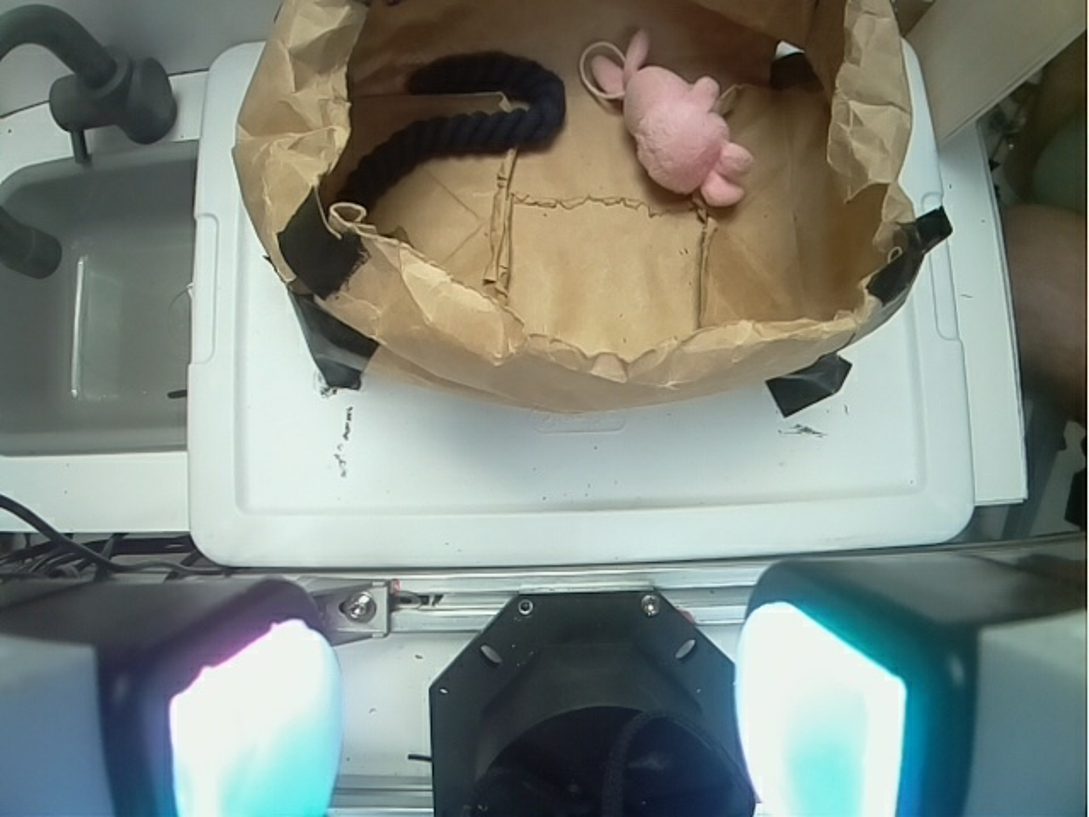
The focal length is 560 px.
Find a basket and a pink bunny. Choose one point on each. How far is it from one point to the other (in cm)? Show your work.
Basket: at (513, 341), depth ≈ 16.1 cm
Pink bunny: at (684, 135), depth ≈ 25.9 cm
Difference across the image ≈ 13.7 cm
Depth difference = 25.9 − 16.1 = 9.8 cm
Total distance = √(difference across the image² + depth difference²) = √(13.7² + 9.8²) = 16.8 cm
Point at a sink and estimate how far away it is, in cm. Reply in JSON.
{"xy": [85, 325], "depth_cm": 33.5}
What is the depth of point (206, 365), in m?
0.296
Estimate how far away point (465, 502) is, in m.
0.288
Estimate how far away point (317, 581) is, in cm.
27.9
